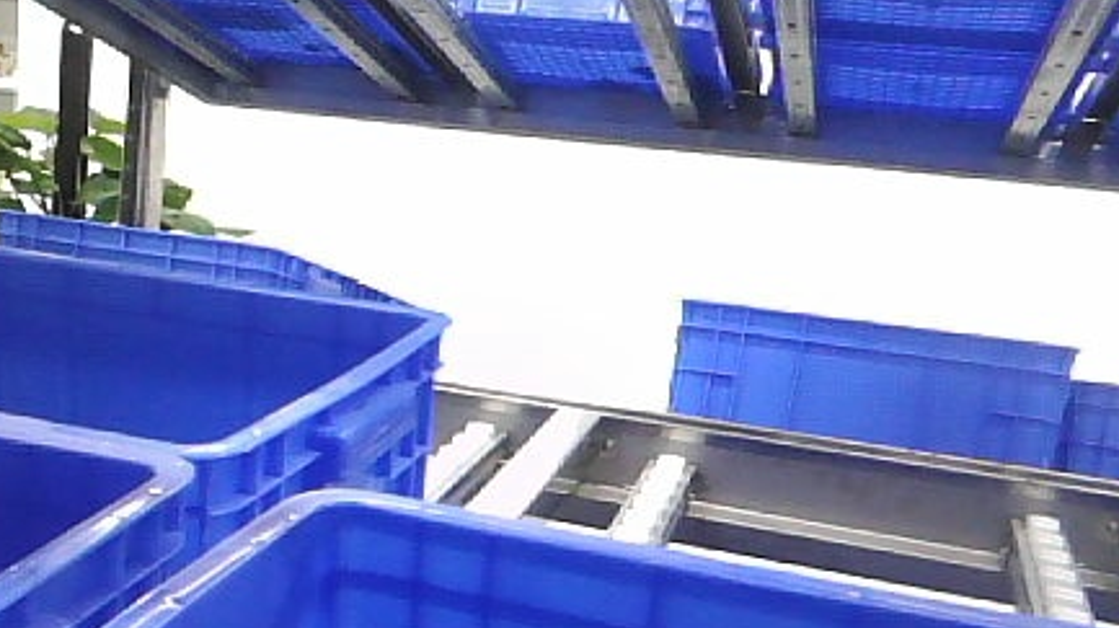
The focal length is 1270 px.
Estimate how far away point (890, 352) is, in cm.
140.6
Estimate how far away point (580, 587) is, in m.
0.471
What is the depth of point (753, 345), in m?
1.445
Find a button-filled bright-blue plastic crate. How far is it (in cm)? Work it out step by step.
Pixel: (980, 396)
Edges: (678, 356), (1062, 407)
Span in pixels = √((1062 - 678)² + (407 - 356)²) = 387 px
True span ≈ 41.0 cm
Depth = focal length × true span / span in pixels = 1270 × 41.0 / 387 = 134.5 cm
